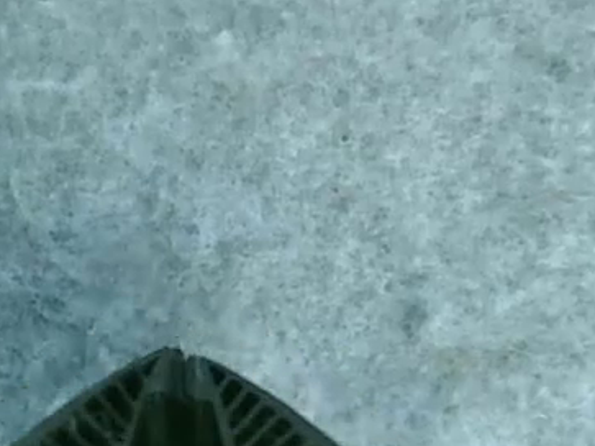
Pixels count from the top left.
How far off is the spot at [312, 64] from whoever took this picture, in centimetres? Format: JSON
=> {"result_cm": 14.3}
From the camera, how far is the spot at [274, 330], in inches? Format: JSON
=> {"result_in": 5.3}
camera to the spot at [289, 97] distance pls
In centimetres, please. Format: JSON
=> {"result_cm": 14.2}
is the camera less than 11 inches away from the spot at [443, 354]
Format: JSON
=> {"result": true}
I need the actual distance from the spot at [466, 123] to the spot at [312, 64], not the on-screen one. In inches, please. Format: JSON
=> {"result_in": 1.2}
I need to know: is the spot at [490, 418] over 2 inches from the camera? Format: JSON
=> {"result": true}
